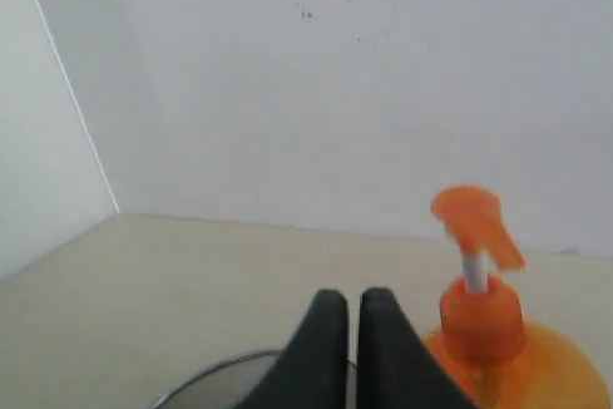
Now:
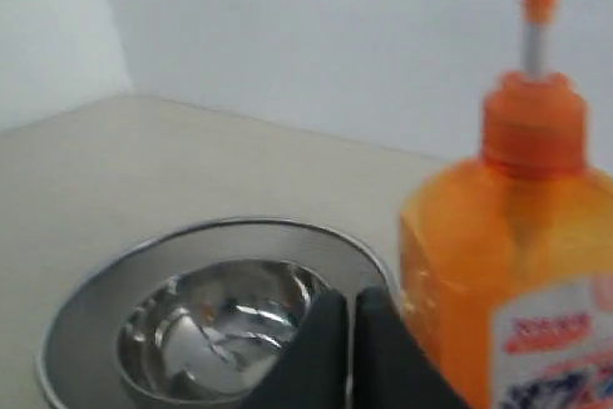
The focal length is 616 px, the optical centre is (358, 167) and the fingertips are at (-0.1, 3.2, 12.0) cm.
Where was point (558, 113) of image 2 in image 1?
[499, 315]
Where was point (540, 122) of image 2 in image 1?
[487, 324]
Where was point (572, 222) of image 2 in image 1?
[521, 393]
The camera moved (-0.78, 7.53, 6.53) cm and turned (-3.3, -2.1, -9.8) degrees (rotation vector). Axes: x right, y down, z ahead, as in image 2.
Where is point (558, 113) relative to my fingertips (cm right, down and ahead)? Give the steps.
In image 1: (499, 315)
Lens distortion: small
Without the rotation = (499, 315) rotated by (3.3, 2.1, 9.8) degrees = (497, 303)
Parallax in y = 303 - 113 = 190 px
Pixels from centre = 303 - 167 = 136 px
Depth = (focal length * move down - pixels from centre * move ahead) / parallax = (616 * 7.53 - 136 * 6.53) / 190 = (4638.48 - 888.08) / 190 = 3750.4 / 190 = 19.7 cm
Right of the camera = (x - centre x) * depth / focal length = (558 - 358) * 19.7 / 616 = 6.4 cm
Down from the camera = (y - centre y) * depth / focal length = (113 - 167) * 19.7 / 616 = -1.7 cm
Offset = (right, down, depth) - fingertips = (6.4, -1.7, 19.7) - (-0.1, 3.2, 12.0) = (6.5, -4.9, 7.7) cm
Would closing now pinch that exact spot? no
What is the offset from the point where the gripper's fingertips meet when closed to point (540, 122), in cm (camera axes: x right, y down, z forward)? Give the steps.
In image 1: (487, 324)
Lens distortion: small
Without the rotation = (487, 324) rotated by (3.3, 2.1, 9.8) degrees = (483, 309)
Parallax in y = 309 - 122 = 187 px
Pixels from centre = 309 - 167 = 142 px
Depth = (focal length * move down - pixels from centre * move ahead) / parallax = (616 * 7.53 - 142 * 6.53) / 187 = (4638.48 - 927.26) / 187 = 3711.22 / 187 = 19.8 cm
Right of the camera = (x - centre x) * depth / focal length = (540 - 358) * 19.8 / 616 = 5.8 cm
Down from the camera = (y - centre y) * depth / focal length = (122 - 167) * 19.8 / 616 = -1.4 cm
Offset = (right, down, depth) - fingertips = (5.8, -1.4, 19.8) - (-0.1, 3.2, 12.0) = (5.9, -4.6, 7.8) cm
Would closing now pinch that exact spot? no
